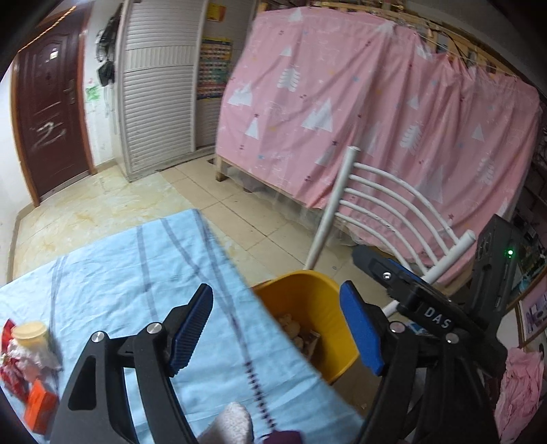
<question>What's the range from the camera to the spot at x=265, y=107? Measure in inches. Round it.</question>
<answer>48 in.</answer>
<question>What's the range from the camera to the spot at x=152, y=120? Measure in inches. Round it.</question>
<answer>57 in.</answer>
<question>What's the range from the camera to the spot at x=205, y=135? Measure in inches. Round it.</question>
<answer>81 in.</answer>
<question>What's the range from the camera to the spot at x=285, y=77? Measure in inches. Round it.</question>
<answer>42 in.</answer>
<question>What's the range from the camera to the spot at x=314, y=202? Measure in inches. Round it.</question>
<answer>49 in.</answer>
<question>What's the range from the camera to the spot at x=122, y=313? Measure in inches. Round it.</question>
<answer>7 in.</answer>
